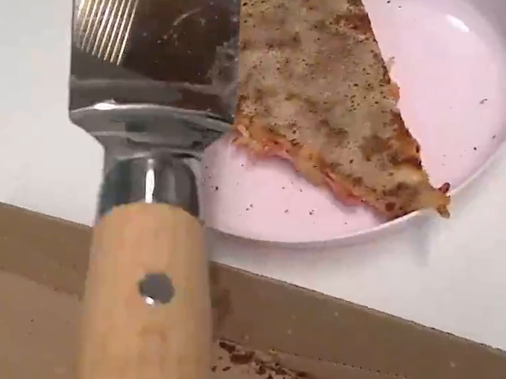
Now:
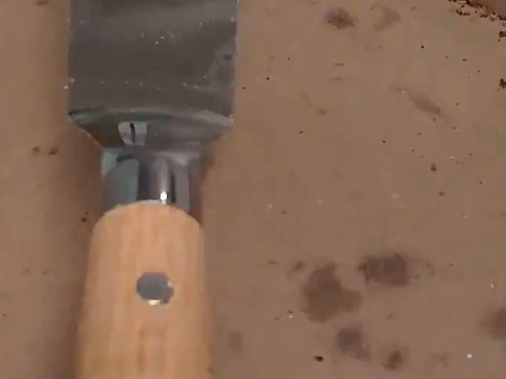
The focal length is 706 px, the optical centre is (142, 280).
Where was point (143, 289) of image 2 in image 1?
moved
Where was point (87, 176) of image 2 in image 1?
out of view
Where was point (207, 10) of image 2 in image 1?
out of view
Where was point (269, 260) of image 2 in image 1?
out of view
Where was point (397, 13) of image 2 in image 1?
out of view
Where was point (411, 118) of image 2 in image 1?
out of view
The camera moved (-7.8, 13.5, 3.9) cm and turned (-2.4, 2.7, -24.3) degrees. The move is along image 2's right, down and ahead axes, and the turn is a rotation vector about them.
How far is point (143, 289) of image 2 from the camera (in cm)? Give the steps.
In image 1: it moved, so can't triangulate
Depth by eye ≈ 14.0 cm
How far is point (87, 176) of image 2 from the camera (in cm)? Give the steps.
In image 1: out of view, so can't triangulate
Depth by eye ≈ 19.2 cm
